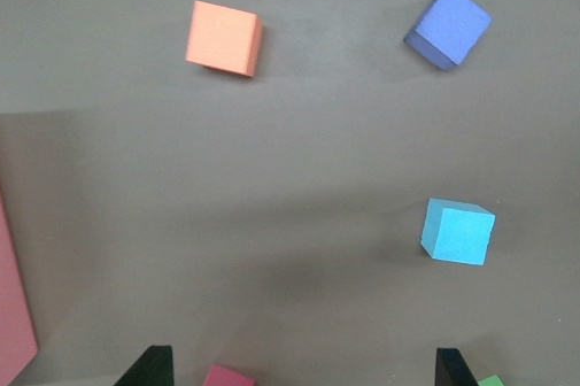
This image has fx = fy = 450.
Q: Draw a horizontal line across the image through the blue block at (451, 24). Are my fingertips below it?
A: yes
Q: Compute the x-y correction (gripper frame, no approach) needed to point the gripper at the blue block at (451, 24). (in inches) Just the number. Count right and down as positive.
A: [5, -8]
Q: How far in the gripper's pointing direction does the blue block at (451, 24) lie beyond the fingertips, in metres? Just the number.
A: 0.31
